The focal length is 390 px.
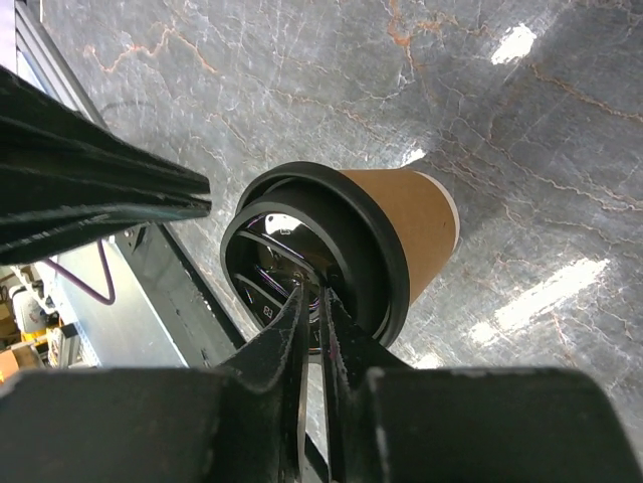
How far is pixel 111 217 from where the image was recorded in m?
0.137

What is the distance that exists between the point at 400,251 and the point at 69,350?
92.0 centimetres

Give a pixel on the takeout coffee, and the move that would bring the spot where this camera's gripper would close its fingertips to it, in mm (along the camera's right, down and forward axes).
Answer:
[402,226], offset (33, -27, 1)

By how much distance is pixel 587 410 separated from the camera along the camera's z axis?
0.032 meters

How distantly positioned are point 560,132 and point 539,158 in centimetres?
1.4

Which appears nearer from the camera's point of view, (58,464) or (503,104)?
(58,464)

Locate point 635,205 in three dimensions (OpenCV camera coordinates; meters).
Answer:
(0.132, -0.015, 0.162)

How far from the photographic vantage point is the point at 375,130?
234 millimetres

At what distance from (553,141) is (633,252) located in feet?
0.192

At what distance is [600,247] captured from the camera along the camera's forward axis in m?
0.174

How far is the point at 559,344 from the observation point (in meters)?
0.197

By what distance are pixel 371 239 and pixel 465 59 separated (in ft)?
0.374

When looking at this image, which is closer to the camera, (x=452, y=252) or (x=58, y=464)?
(x=58, y=464)

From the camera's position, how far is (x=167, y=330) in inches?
19.89

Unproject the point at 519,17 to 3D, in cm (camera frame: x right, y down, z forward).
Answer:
(8.8, -9.9, 17.1)

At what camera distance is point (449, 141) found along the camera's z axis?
206 mm

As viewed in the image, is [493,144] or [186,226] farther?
[186,226]

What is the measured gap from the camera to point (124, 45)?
399mm
